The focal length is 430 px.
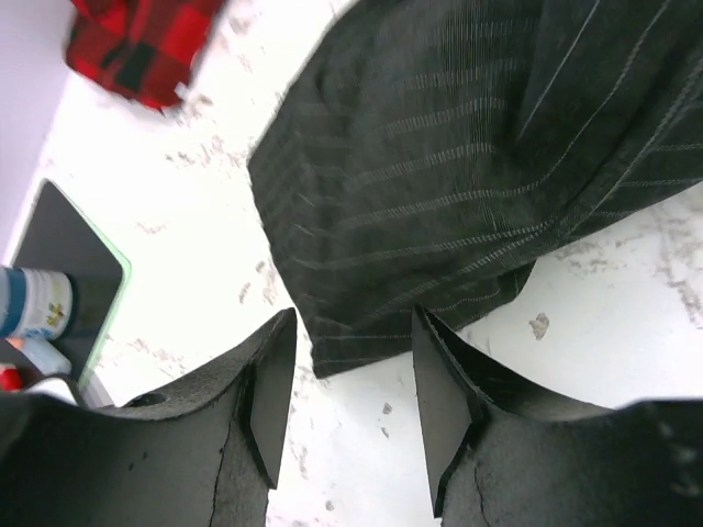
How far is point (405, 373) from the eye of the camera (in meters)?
0.216

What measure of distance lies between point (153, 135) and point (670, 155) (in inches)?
14.77

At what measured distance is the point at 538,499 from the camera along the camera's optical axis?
0.179 feet

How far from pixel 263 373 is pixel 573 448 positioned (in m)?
0.068

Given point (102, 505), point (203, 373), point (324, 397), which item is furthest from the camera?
point (324, 397)

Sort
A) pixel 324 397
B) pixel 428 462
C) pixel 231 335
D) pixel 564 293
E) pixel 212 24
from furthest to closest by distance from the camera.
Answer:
pixel 212 24
pixel 231 335
pixel 324 397
pixel 564 293
pixel 428 462

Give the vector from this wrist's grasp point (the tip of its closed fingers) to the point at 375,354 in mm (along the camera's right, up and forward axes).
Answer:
(10, -25, 61)

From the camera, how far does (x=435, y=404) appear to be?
107mm

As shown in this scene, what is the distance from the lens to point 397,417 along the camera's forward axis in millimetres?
216

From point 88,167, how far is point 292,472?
0.370 meters

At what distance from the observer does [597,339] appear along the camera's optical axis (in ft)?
0.569

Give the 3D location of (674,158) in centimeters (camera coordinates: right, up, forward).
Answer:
(10.0, 3.4, 13.4)

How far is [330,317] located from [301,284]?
0.097 feet

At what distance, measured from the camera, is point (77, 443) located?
3.9 cm

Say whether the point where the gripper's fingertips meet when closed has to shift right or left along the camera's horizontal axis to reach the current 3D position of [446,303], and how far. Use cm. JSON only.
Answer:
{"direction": "right", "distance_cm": 3.9}

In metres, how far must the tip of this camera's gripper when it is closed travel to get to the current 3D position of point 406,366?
0.079

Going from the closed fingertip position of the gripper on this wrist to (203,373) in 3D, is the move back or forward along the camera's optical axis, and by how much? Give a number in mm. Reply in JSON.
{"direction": "back", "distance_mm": 59}

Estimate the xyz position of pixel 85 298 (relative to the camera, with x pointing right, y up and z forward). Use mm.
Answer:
(-254, -31, 397)

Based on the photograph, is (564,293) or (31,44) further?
(31,44)

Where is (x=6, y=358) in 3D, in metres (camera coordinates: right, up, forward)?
(-0.369, -0.098, 0.447)

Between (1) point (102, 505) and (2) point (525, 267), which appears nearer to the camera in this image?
(1) point (102, 505)

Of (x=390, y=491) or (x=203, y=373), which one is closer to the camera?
(x=203, y=373)

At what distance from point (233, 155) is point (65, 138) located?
289mm

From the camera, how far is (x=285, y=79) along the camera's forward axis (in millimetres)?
293

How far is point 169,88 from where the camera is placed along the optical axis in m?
0.339

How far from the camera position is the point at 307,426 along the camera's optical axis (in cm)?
24.4

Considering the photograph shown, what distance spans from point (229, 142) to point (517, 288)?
0.232m
